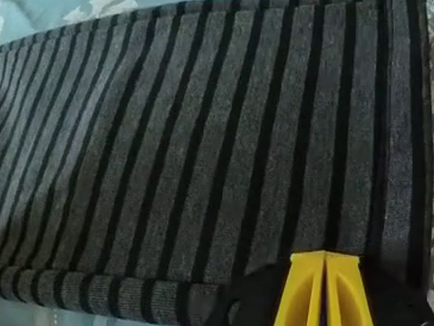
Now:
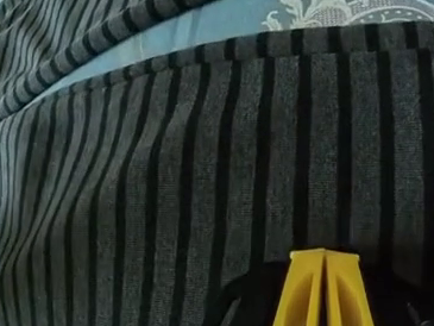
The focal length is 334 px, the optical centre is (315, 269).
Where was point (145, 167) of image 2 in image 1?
out of view
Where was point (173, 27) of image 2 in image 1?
out of view
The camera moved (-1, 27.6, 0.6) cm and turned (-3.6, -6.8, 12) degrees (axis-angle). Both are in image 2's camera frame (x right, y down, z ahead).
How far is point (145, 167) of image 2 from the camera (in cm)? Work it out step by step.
Match in image 1: out of view, so can't triangulate
Estimated depth ~ 20.2 cm
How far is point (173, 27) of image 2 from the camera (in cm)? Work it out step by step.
Match in image 1: out of view, so can't triangulate
Estimated depth ~ 23.4 cm
